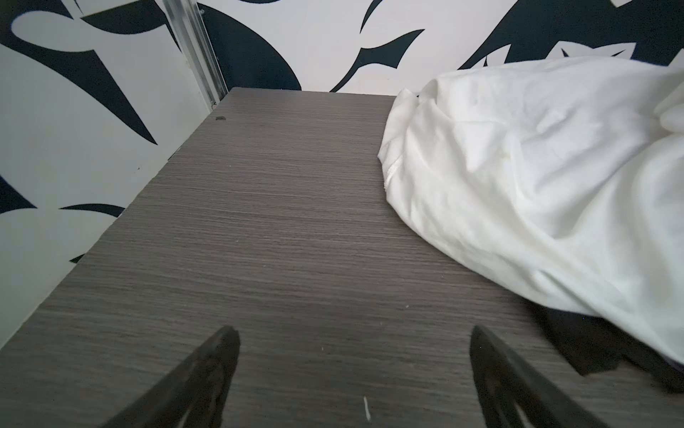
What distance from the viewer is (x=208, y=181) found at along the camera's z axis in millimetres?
266

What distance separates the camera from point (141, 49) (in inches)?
12.25

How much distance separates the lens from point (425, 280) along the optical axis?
189 mm

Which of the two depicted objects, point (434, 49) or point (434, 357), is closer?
point (434, 357)

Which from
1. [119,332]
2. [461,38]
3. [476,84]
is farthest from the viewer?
[461,38]

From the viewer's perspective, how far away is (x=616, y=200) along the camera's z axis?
0.145 m

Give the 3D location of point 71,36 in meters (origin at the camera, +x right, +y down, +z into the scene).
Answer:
(-0.282, -0.159, 0.240)

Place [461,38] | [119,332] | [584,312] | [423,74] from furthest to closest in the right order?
1. [423,74]
2. [461,38]
3. [119,332]
4. [584,312]

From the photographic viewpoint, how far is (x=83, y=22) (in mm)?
249

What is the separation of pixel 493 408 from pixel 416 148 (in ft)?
0.656

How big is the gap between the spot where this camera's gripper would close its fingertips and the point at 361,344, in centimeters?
7.6

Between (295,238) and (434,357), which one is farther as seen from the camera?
(295,238)

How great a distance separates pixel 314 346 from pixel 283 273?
0.058 metres

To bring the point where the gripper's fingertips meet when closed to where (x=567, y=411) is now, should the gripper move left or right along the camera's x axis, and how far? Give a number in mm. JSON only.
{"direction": "right", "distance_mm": 51}

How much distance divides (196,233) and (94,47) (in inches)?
9.26

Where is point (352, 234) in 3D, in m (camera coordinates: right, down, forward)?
(0.003, 0.025, 0.218)

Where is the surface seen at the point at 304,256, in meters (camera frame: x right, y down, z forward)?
(-0.039, 0.041, 0.203)

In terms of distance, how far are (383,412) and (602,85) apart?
0.306 metres

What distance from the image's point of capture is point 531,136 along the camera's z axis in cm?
20.1

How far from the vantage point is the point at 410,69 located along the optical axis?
1.348 ft

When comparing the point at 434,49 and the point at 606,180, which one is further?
the point at 434,49

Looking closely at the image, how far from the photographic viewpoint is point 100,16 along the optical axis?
0.865ft

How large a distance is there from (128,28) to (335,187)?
32.0cm

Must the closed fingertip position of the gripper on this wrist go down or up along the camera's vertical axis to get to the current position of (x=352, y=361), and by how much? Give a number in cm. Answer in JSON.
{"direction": "down", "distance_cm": 4.3}

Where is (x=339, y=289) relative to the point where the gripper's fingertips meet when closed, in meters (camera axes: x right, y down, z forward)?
(-0.007, 0.010, 0.090)

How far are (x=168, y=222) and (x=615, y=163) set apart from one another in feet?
1.204

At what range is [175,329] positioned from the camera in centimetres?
16.7
